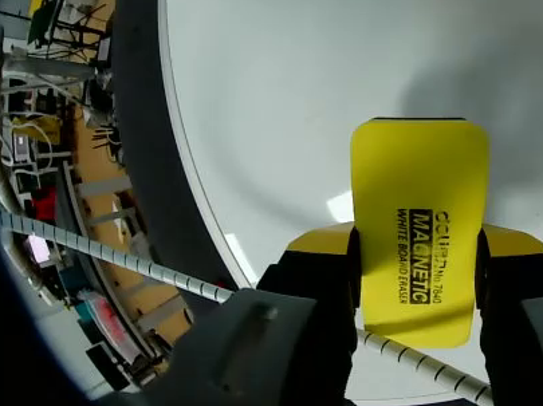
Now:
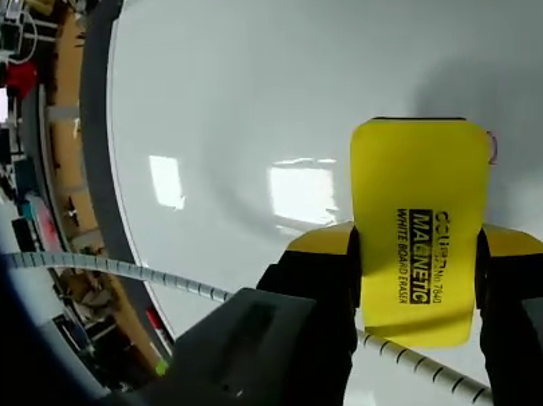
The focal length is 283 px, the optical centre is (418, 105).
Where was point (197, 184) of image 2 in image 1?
out of view
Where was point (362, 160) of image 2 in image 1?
moved
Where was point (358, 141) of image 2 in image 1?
moved
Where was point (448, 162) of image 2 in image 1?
moved
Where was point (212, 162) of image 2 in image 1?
out of view
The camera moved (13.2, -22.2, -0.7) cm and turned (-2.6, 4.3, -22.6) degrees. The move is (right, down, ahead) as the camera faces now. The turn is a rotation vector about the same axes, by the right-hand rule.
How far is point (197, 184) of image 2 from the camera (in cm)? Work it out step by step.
In image 1: out of view, so can't triangulate
Depth ≈ 16.4 cm
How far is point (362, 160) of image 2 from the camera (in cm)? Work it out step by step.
In image 1: it moved, so can't triangulate
Depth ≈ 9.1 cm
